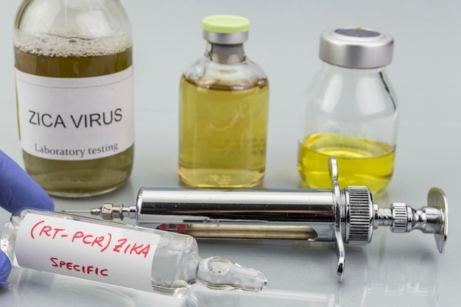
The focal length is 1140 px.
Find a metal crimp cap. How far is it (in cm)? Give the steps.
Pixel: (356, 48)
Endpoints: (320, 46), (393, 49)
Span in pixels = sqrt((393 - 320)**2 + (49 - 46)**2) = 73 px
True span ~ 3.1 cm
Distance from the camera = focal length * true span / span in pixels = 1140 * 3.1 / 73 = 48.4 cm
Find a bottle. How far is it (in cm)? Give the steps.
Pixel: (224, 111)
Endpoints: (221, 186), (227, 15)
Span in pixels = sqrt((227 - 221)**2 + (186 - 15)**2) = 171 px
True span ~ 7.6 cm
Distance from the camera = focal length * true span / span in pixels = 1140 * 7.6 / 171 = 50.7 cm
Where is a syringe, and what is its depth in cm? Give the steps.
Pixel: (284, 214)
Endpoints: (87, 211), (446, 220)
Span in pixels = sqrt((446 - 87)**2 + (220 - 211)**2) = 359 px
True span ~ 14.6 cm
Distance from the camera = focal length * true span / span in pixels = 1140 * 14.6 / 359 = 46.4 cm
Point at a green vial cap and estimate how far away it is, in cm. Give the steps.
Pixel: (225, 23)
Endpoints: (202, 23), (249, 24)
Span in pixels = sqrt((249 - 202)**2 + (24 - 23)**2) = 47 px
True span ~ 2.0 cm
Distance from the camera = focal length * true span / span in pixels = 1140 * 2.0 / 47 = 48.5 cm
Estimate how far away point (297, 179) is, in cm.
54.6
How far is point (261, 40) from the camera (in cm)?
63.5
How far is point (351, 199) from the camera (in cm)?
46.1
